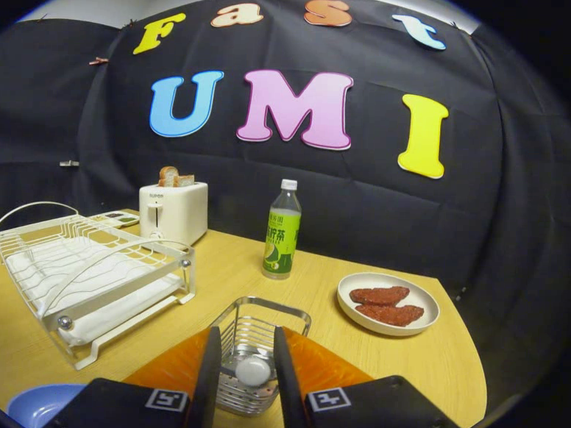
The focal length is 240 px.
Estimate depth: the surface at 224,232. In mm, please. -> 756
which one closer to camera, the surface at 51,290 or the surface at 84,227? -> surface at 51,290
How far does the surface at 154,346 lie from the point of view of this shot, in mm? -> 210
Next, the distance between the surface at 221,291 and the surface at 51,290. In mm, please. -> 300
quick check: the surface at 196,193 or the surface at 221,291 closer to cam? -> surface at 221,291
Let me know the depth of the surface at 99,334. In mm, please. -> 182
